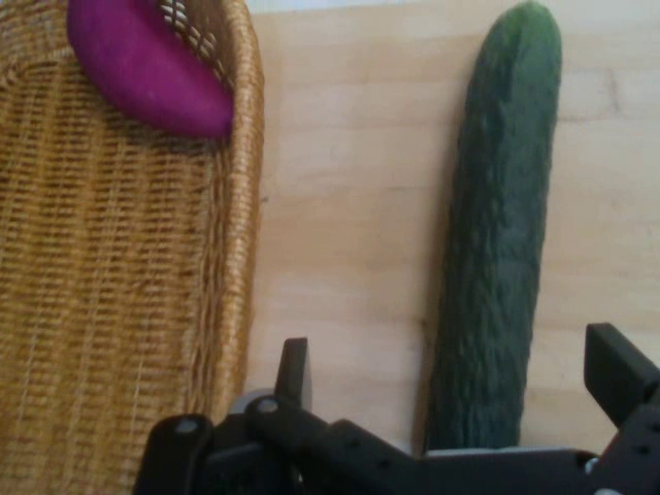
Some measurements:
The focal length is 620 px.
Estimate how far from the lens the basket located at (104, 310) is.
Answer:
Approx. 29.8cm
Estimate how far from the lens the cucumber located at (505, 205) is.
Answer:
Approx. 24.4cm
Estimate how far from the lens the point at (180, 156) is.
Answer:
Approx. 31.5cm
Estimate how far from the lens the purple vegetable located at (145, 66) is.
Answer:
Approx. 29.1cm
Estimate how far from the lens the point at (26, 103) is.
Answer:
Approx. 34.1cm
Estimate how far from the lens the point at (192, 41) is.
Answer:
Approx. 33.1cm
